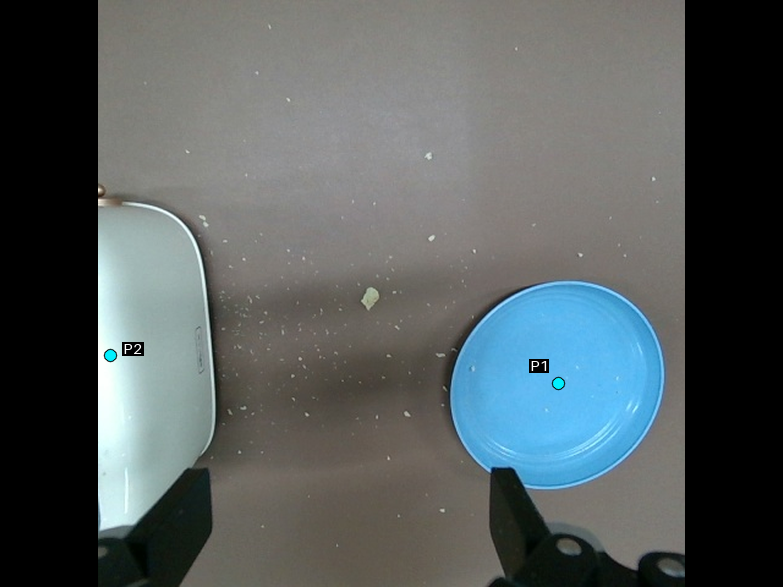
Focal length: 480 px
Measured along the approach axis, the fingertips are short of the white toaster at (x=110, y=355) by 95mm.
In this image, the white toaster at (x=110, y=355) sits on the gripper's left.
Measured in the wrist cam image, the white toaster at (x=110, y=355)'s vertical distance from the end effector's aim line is 23mm up.
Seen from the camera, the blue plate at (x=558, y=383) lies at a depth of 445mm.
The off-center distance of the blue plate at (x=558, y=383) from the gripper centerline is 176mm right.
